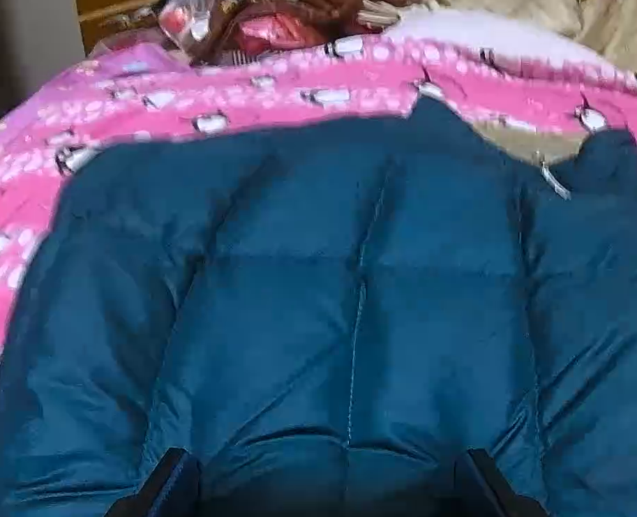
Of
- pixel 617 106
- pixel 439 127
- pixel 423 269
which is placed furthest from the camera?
pixel 617 106

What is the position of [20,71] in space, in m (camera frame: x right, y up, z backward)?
(-1.071, 0.753, -1.191)

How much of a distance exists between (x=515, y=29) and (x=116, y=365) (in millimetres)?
617

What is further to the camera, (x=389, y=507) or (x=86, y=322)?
(x=86, y=322)

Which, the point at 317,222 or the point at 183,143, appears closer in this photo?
the point at 317,222

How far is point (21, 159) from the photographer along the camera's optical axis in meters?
0.358

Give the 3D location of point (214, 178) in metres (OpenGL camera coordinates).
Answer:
(-0.048, 0.038, -0.193)

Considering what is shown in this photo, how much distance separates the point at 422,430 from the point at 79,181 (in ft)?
0.638

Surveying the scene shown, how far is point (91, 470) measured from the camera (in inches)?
4.04

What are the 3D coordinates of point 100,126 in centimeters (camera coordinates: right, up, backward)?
(-22.1, 14.6, -39.0)

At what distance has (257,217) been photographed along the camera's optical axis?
17.3 cm

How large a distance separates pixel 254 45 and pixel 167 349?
0.739m

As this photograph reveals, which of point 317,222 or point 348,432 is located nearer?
point 348,432

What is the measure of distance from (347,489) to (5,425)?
0.113 metres

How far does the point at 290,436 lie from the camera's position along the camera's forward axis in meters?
0.110

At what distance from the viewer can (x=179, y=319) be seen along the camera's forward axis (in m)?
0.140

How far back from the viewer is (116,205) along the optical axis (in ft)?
0.563

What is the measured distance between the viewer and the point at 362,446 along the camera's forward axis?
0.350 ft

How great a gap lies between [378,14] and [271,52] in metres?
0.217

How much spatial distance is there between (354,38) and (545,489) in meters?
0.541

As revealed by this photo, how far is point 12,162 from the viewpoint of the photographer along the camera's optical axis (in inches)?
14.15

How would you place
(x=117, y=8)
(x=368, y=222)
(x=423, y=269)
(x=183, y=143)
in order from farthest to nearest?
(x=117, y=8), (x=183, y=143), (x=368, y=222), (x=423, y=269)

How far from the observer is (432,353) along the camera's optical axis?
0.123 meters
